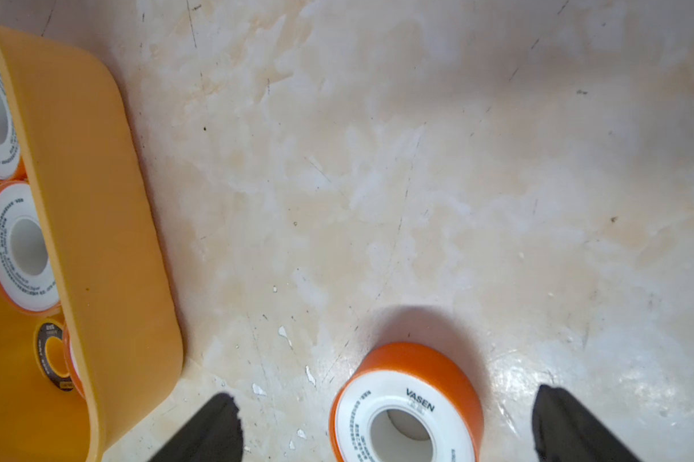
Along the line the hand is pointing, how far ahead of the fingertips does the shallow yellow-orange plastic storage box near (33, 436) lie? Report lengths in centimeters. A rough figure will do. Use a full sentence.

In the pointing direction, the distance still to close between the jaws and the shallow yellow-orange plastic storage box near (33, 436) is 9 centimetres.

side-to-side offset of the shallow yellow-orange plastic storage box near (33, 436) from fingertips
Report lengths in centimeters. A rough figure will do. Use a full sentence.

To line the gripper up with the shallow yellow-orange plastic storage box near (33, 436), it needs to move 23 centimetres left.

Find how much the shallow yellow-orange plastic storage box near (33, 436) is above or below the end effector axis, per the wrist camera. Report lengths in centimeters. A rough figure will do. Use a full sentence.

In the wrist camera image, the vertical offset of the shallow yellow-orange plastic storage box near (33, 436) from the gripper's pointing line is 15 centimetres down.

